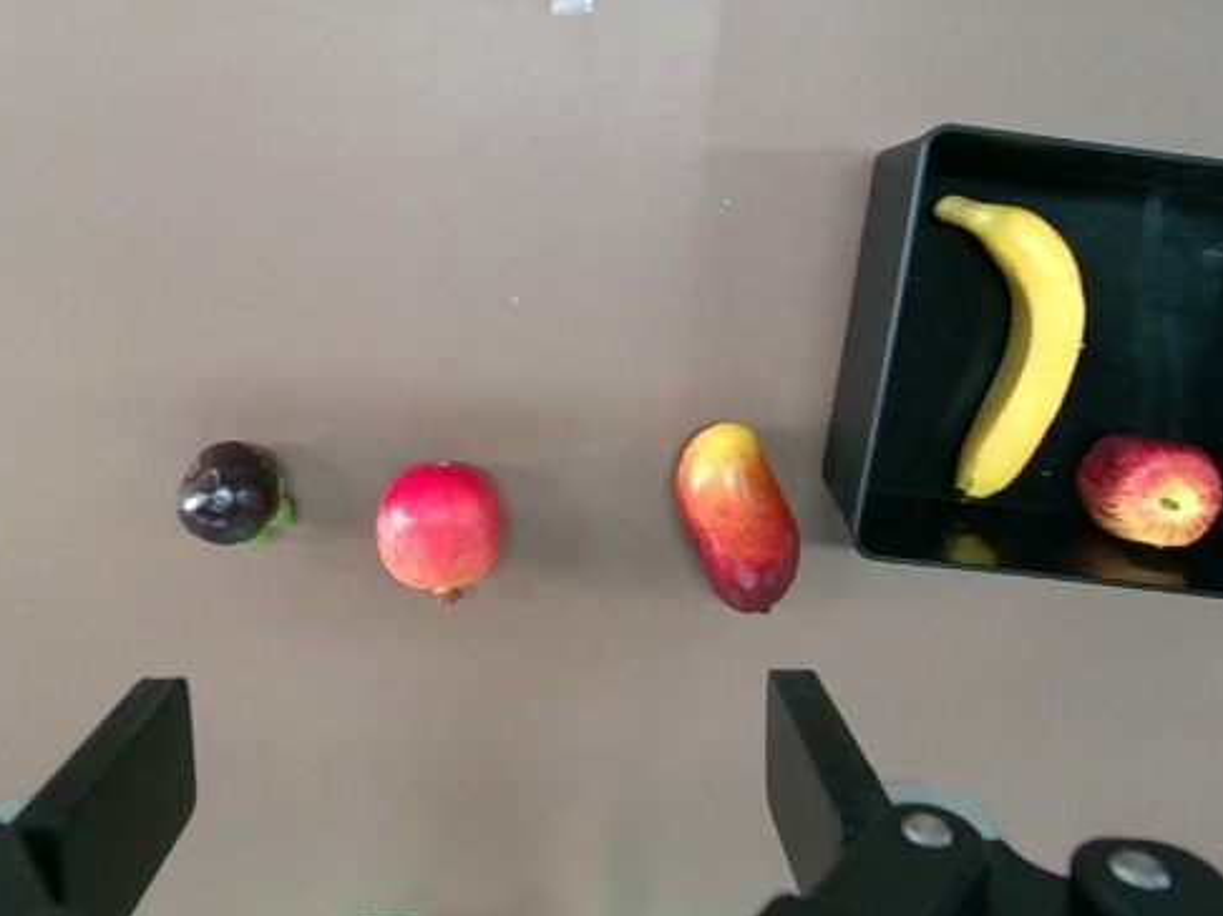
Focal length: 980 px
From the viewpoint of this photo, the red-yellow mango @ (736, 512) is 58.3 cm away.
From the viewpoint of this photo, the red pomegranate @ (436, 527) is 57.5 cm away.
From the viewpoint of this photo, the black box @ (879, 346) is 54.1 cm away.
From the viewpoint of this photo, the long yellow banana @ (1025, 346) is 59.0 cm away.
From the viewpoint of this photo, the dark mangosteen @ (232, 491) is 58.1 cm away.
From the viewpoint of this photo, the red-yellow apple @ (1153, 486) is 58.0 cm away.
